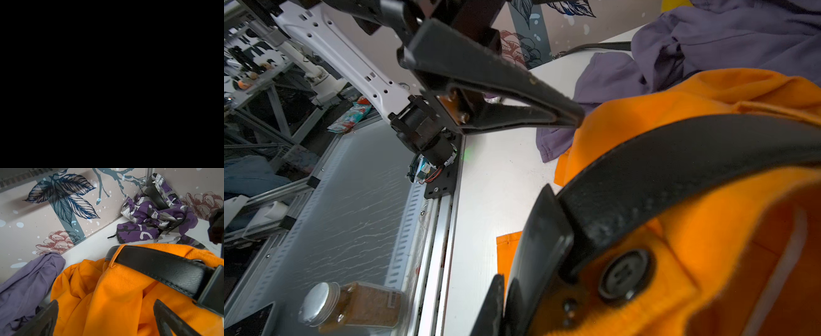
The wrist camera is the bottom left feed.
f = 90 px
Now determine: the patterned back wall at (15, 226) or the crumpled orange fabric trousers at (117, 299), which is farther from the camera?
=> The patterned back wall
Need depth of the point at (192, 195) from the camera.
=> About 55.3 cm
20 cm: is the point at (101, 317) farther than that from the camera? (Y/N)
=> N
Find the distance between the point at (94, 257) and the patterned back wall at (15, 226).
=> About 36.1 cm
What is the Euclidean distance between the crumpled orange fabric trousers at (117, 299) and the point at (10, 245)?
=> About 53.5 cm
